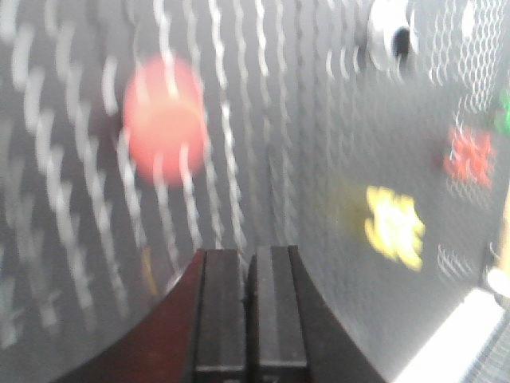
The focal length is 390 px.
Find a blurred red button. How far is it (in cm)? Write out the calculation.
Pixel: (163, 120)
Endpoints: (156, 56), (172, 184)
Apparent size = √((172 − 156)² + (184 − 56)²) = 129 px
Real size ≈ 6.4 cm
Distance = focal length × real size / apparent size = 390 × 6.4 / 129 = 19.3 cm
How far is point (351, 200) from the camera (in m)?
0.331
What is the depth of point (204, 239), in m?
0.227
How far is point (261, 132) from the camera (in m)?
0.241
